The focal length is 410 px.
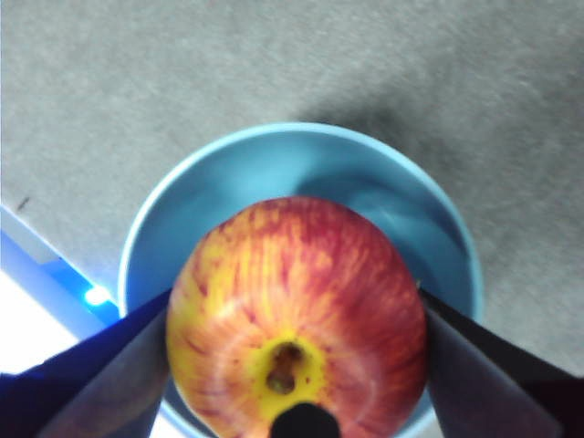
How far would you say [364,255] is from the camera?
95 millimetres

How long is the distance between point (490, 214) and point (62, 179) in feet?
0.65

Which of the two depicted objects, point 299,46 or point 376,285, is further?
point 299,46

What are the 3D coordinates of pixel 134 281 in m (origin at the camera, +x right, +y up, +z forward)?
(-0.058, -0.022, 0.145)

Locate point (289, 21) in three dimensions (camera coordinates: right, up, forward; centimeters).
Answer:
(-0.4, 8.4, 17.6)

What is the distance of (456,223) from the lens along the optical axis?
4.97 inches

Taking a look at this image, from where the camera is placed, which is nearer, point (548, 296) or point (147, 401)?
point (147, 401)

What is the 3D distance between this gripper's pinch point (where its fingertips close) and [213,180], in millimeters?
55

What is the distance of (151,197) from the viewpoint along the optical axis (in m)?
0.13

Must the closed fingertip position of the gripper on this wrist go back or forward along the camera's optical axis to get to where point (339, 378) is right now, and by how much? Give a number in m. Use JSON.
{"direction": "back", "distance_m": 0.042}

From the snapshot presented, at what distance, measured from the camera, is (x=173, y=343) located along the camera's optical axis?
0.10 meters

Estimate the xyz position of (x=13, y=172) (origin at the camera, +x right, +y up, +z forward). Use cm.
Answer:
(-13.4, 2.1, 19.3)

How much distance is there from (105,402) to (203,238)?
4.1 centimetres

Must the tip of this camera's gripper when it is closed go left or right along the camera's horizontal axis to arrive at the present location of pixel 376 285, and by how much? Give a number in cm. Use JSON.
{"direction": "right", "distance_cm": 1.8}

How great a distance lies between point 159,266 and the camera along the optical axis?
0.15 metres

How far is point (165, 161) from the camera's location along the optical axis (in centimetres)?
18.8

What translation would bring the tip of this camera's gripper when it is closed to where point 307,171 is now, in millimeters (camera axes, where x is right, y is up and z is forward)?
(3, 45, 34)

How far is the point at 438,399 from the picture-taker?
0.11 m

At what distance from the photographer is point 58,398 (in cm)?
7.0

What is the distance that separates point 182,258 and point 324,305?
3.73 inches

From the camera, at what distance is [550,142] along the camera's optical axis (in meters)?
0.18

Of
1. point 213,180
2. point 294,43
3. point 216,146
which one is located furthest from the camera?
point 294,43

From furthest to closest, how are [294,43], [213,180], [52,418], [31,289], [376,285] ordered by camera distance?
[31,289]
[294,43]
[213,180]
[376,285]
[52,418]

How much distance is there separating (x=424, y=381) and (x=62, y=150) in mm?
179

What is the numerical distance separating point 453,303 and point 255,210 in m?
0.09

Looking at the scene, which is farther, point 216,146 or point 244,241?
point 216,146

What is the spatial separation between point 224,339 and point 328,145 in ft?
0.26
